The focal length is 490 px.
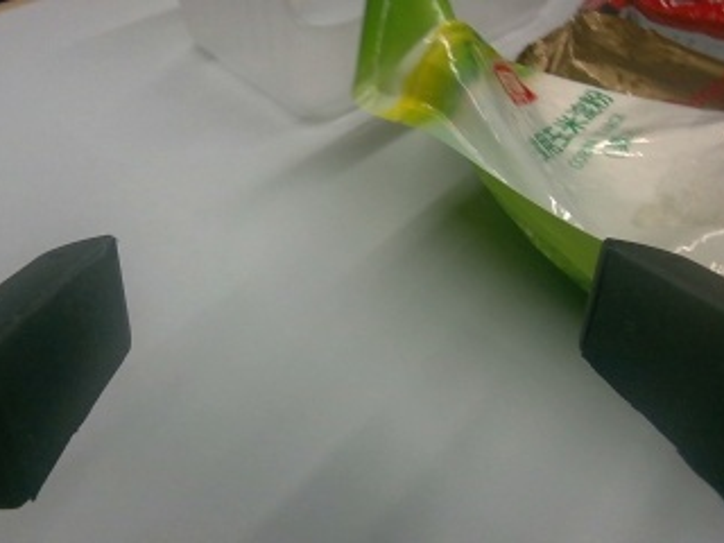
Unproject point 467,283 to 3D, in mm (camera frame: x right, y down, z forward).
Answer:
(39, 5, 189)

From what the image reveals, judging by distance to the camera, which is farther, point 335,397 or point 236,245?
point 236,245

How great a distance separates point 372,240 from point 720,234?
11.9 cm

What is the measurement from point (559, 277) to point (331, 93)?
13.4 centimetres

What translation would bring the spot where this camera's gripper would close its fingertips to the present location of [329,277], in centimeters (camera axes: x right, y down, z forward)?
(-1.3, -0.4, 7.3)

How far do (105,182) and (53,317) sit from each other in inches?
6.63

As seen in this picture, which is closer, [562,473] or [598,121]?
[562,473]

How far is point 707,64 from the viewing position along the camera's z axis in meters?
0.249

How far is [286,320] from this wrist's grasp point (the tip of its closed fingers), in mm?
66

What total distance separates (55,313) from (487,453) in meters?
0.123

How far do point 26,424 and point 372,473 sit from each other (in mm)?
99

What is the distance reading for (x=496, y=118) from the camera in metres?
0.162

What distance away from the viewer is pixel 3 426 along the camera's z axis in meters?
0.058

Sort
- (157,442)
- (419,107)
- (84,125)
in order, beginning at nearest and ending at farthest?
1. (157,442)
2. (419,107)
3. (84,125)

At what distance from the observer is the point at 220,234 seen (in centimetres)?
19.6

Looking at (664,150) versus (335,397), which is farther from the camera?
(664,150)

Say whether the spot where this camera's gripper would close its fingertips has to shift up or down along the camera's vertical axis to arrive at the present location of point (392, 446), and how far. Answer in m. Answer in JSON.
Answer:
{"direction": "down", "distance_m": 0.045}

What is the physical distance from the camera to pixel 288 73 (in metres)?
0.230

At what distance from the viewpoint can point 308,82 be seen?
0.232 meters

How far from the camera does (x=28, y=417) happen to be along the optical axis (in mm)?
62

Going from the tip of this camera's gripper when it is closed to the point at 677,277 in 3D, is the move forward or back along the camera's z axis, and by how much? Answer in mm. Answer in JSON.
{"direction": "back", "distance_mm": 37}

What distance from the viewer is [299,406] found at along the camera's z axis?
15.1 centimetres

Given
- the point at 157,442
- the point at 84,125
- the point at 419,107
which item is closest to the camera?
the point at 157,442

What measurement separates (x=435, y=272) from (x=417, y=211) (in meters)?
0.034

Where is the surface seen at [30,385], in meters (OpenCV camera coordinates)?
(-0.045, 0.016, 0.063)

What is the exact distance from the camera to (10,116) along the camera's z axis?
0.785ft

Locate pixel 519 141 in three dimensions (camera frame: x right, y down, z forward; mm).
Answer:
(53, -44, 170)
